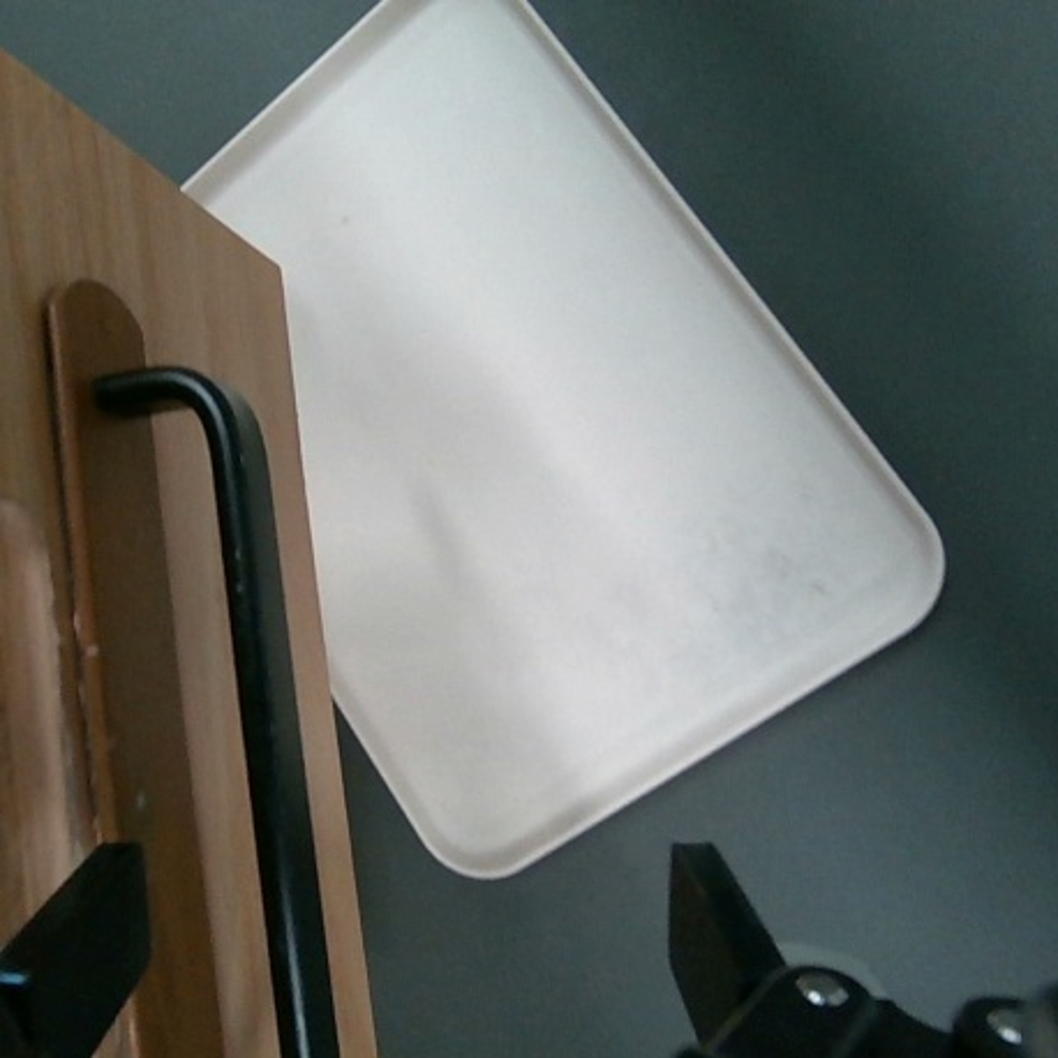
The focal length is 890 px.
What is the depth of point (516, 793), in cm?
42.7
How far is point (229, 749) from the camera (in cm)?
20.2
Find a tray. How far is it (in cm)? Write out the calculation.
Pixel: (611, 530)
Edge pixels: (300, 79), (717, 747)
Size in pixels = √((717 - 300)² + (747 - 79)²) = 787 px
Actual size ≈ 38.5 cm
Depth = focal length · actual size / size in pixels = 890 · 38.5 / 787 = 43.5 cm
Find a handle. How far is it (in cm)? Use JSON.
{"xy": [144, 391], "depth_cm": 17.1}
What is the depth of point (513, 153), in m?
0.425
